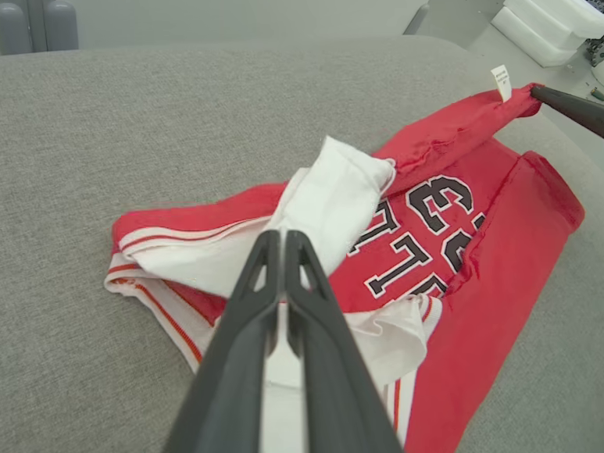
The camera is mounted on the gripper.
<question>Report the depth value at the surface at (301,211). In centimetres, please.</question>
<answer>The camera is 16.2 cm from the surface at (301,211).</answer>
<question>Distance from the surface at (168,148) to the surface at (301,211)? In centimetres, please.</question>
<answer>About 14.0 cm.</answer>
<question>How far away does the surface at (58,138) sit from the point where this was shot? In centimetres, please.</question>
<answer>Roughly 22.8 cm.</answer>
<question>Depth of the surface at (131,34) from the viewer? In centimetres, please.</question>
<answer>Its depth is about 61.1 cm.</answer>
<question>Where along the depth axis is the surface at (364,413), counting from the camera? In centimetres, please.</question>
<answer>6.1 cm from the camera.</answer>
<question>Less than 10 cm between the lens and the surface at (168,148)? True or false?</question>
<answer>False</answer>
